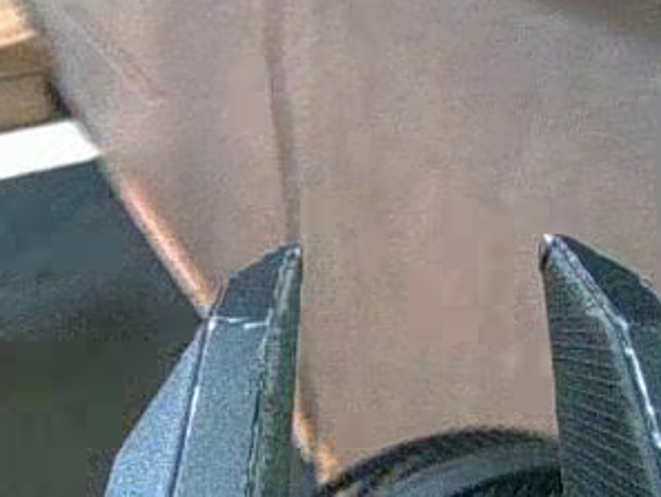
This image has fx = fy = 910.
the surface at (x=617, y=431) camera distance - 8.2 cm
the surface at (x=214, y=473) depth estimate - 7.2 cm
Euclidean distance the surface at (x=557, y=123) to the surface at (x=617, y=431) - 53.3 cm
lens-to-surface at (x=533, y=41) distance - 59.0 cm
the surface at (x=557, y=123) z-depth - 59.2 cm
